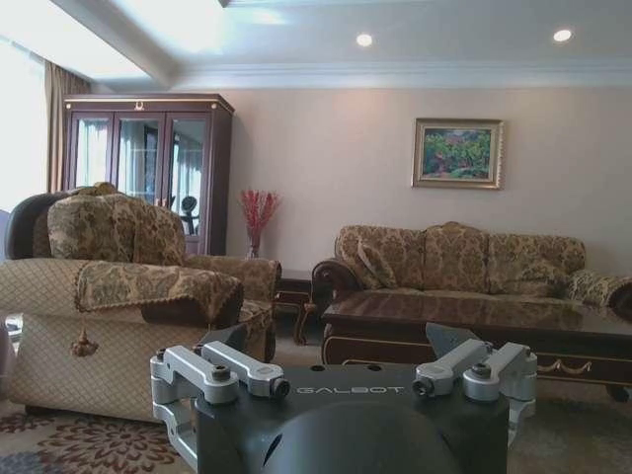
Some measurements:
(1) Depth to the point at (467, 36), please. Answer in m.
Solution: 3.17 meters or so.
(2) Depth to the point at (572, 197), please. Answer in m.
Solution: 3.50 meters or so.
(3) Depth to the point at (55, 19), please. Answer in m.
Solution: 2.82 meters or so.
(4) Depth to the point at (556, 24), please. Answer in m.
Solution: 2.94 meters or so.
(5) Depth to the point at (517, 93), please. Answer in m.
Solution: 3.58 meters or so.
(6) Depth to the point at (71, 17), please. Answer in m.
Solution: 2.76 meters or so.
